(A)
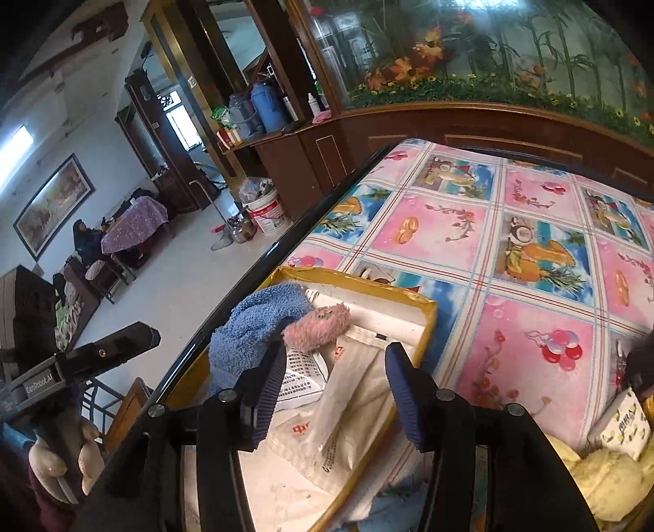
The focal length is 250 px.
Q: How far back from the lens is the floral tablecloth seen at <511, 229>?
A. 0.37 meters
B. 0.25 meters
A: B.
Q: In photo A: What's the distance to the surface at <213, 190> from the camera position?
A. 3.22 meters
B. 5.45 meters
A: A.
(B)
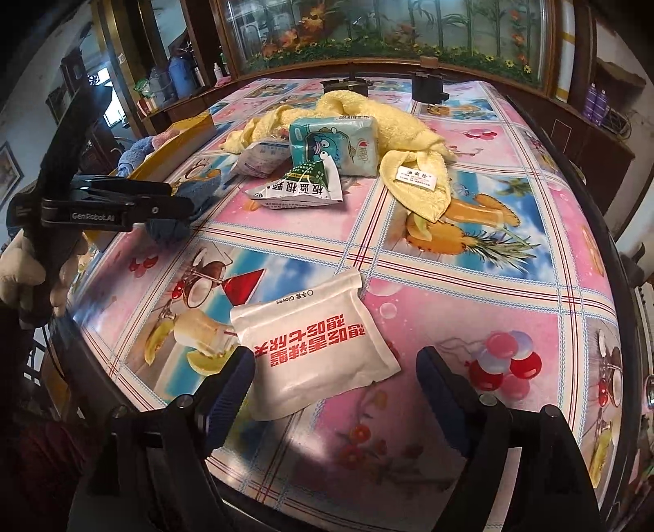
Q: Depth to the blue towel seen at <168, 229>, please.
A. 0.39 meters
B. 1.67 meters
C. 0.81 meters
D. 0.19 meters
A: D.
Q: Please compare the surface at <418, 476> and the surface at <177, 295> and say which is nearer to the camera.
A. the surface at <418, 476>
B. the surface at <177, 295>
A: A.
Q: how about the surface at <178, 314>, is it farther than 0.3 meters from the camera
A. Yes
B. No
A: B.
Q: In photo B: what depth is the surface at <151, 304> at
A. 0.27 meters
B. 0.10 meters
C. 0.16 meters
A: C.
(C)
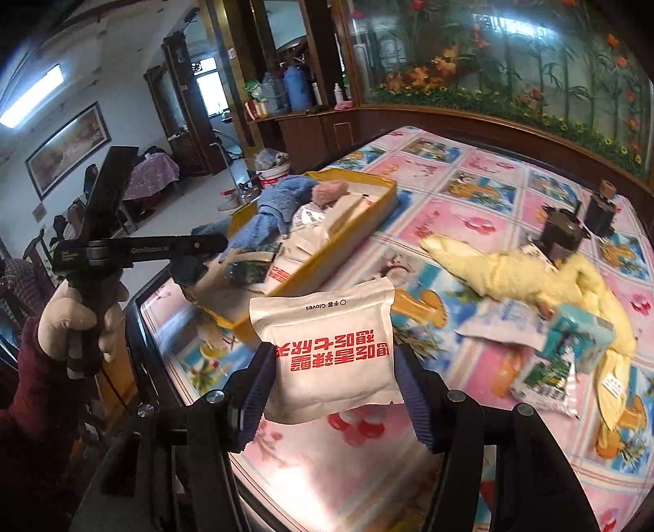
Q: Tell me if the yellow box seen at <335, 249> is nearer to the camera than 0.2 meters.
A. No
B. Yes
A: A.
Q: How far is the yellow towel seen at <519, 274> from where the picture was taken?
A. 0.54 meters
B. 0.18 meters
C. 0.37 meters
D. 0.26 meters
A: B.
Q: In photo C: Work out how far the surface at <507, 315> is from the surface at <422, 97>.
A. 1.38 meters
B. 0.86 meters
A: A.
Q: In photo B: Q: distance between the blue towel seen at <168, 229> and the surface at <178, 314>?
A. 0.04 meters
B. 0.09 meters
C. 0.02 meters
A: B.
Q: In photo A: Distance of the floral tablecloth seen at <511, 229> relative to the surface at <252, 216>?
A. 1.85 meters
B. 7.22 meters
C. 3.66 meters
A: A.
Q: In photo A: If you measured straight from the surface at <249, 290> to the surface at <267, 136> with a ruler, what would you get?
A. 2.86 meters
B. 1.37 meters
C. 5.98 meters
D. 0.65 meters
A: B.
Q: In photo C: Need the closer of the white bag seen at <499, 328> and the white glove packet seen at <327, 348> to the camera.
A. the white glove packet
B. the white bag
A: A.
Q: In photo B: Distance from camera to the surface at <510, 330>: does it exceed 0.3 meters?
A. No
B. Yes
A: A.
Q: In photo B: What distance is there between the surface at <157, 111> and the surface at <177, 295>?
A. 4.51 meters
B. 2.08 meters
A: B.
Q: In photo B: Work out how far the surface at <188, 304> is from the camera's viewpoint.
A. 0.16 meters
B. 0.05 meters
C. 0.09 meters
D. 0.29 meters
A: A.
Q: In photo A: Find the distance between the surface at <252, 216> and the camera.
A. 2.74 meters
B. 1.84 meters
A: B.
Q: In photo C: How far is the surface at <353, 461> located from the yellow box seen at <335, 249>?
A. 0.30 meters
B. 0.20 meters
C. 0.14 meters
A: B.
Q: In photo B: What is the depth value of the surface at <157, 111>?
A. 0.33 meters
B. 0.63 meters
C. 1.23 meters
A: C.
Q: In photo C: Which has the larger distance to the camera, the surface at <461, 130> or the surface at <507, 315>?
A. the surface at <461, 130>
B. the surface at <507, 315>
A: A.
